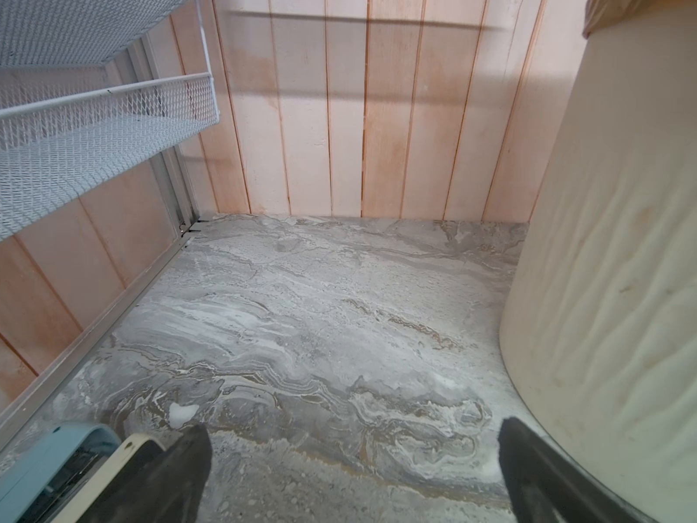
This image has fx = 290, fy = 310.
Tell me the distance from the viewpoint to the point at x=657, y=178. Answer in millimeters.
around 119 mm
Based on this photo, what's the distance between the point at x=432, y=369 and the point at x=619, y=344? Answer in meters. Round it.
around 0.13 m
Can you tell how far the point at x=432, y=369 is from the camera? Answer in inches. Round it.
around 10 in
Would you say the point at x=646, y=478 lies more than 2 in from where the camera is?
yes
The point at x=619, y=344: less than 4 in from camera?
no
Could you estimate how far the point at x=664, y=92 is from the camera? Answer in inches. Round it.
around 4 in
